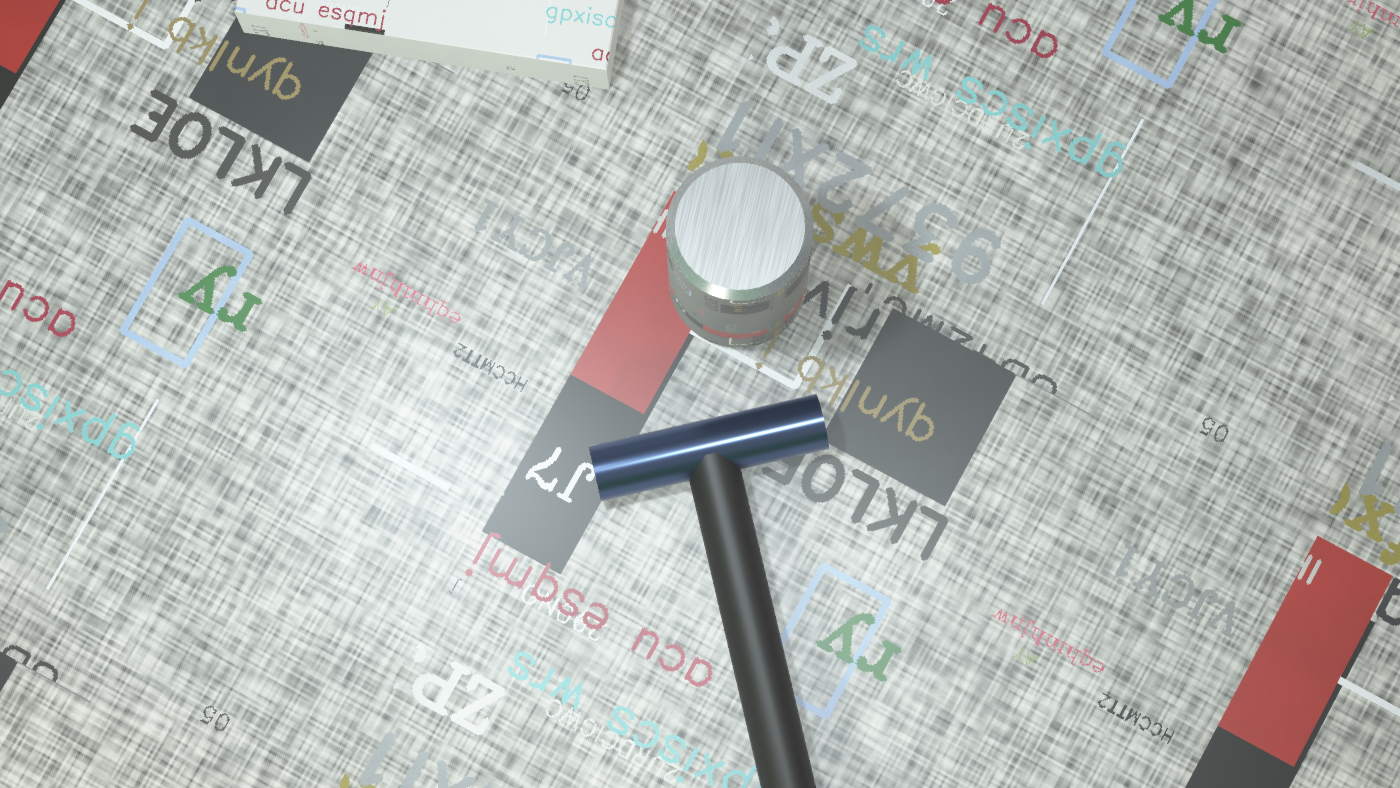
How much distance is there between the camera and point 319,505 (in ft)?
5.691

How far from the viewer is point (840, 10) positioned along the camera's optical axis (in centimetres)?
177.6

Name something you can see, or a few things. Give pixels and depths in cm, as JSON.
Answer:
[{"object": "hammer", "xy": [733, 551], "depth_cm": 170.5}]

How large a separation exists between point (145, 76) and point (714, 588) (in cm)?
37.2

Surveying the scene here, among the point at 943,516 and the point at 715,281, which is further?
the point at 943,516

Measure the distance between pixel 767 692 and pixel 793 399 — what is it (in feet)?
0.458

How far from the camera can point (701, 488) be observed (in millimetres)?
1712

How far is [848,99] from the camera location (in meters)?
1.768

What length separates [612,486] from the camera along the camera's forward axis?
1713mm

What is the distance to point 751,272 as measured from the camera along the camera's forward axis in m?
1.629

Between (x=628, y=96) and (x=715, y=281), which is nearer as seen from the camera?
(x=715, y=281)

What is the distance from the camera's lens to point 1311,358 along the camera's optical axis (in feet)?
5.726

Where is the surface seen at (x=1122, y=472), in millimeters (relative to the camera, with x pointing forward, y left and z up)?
(1736, -200, -37)

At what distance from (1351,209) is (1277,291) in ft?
0.178

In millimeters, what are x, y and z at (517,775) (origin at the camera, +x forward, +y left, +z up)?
(1712, 85, -178)

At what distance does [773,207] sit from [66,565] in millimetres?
382

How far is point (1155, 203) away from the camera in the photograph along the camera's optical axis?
1.759m
